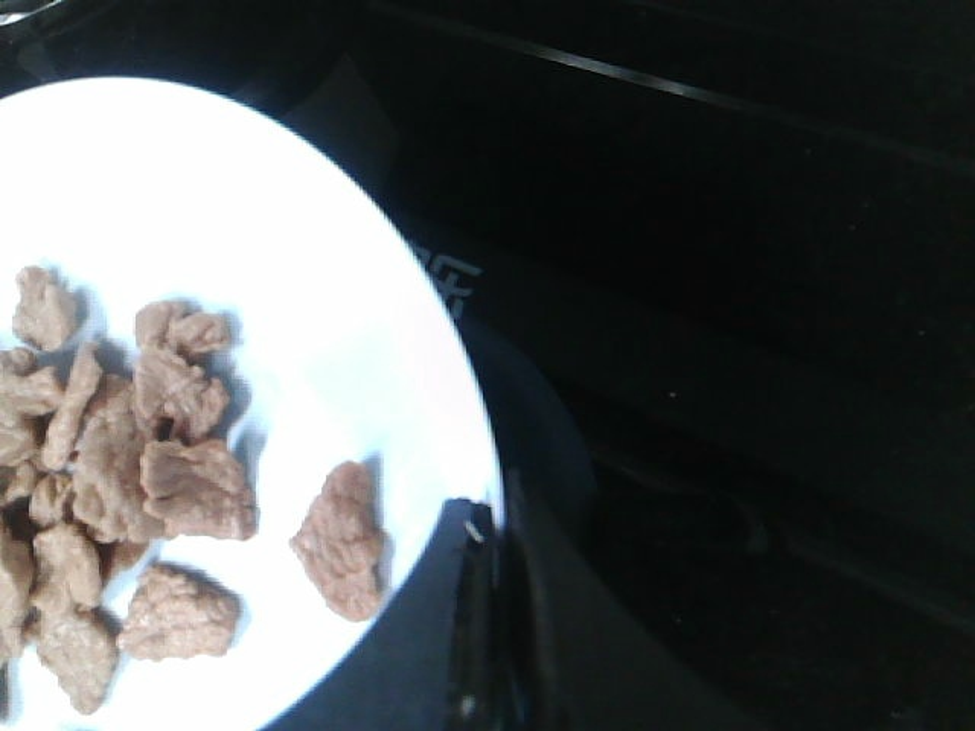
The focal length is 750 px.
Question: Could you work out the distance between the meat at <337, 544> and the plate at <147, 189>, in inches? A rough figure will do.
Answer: 3

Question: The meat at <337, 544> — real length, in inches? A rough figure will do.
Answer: 1

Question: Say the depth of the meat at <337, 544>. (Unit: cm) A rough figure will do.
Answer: 14

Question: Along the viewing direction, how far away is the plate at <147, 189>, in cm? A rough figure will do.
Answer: 14

